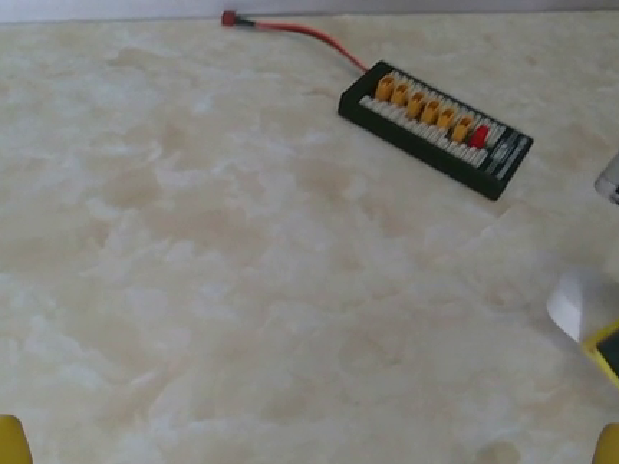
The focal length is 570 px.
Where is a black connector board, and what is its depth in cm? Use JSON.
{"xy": [417, 117], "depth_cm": 44.5}
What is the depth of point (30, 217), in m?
0.35
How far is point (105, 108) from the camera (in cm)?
42.1
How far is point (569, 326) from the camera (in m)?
0.33
